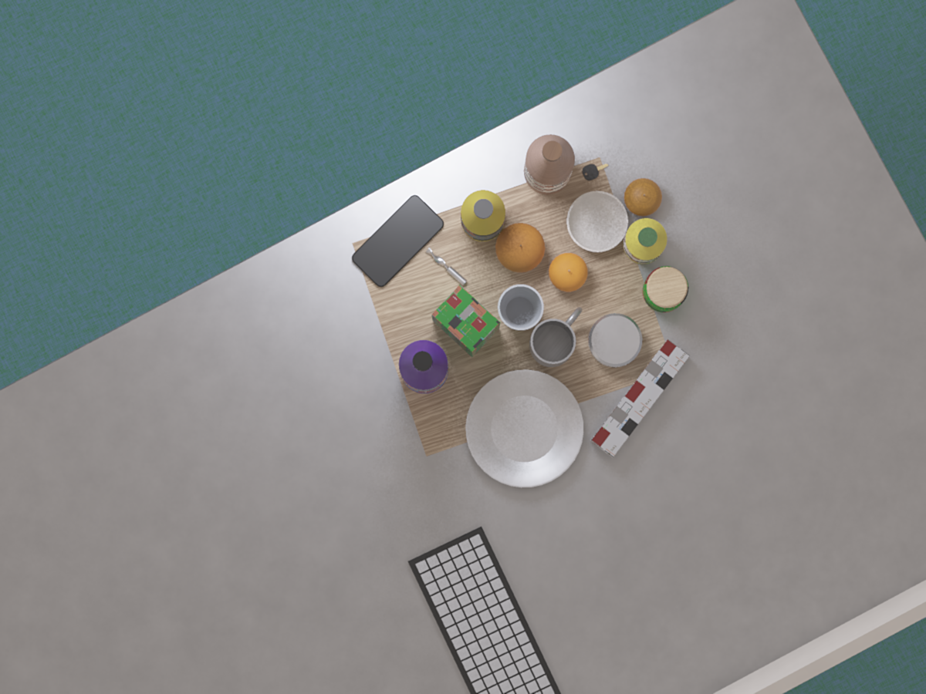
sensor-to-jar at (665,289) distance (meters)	5.4
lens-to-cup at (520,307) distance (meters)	5.5
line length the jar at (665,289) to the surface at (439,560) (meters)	0.6
